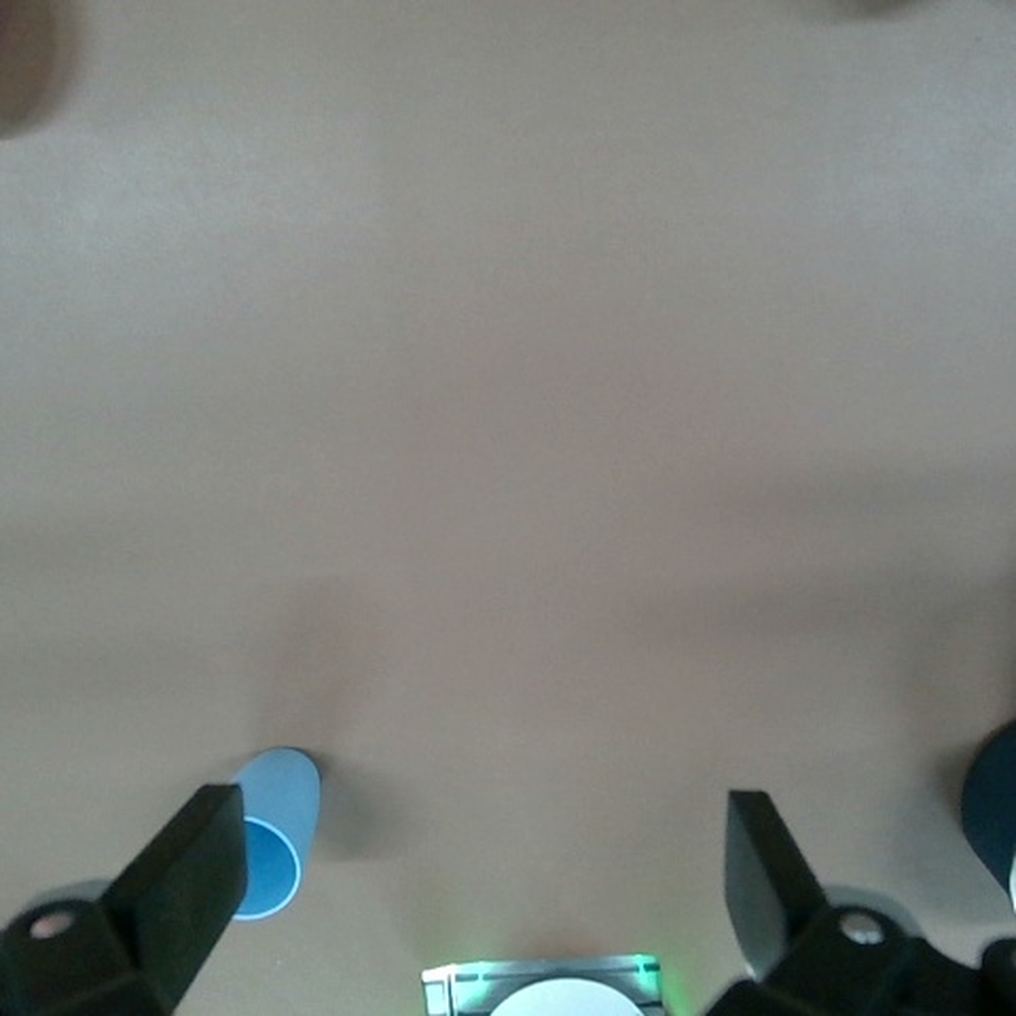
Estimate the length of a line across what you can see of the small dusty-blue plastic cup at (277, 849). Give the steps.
Physical size ≈ 11.9 cm
Edges: (277, 748), (277, 913)
Apparent size = 913 − 748 = 165 px
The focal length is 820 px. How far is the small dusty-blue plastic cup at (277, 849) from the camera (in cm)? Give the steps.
Depth = focal length × physical size / apparent size = 820 × 11.9 / 165 = 59.1 cm
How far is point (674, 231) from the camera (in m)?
0.534
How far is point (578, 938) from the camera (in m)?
0.667
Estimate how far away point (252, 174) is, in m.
0.518
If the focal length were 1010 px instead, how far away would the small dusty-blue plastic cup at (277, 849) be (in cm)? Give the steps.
Depth = focal length × physical size / apparent size = 1010 × 11.9 / 165 = 72.8 cm
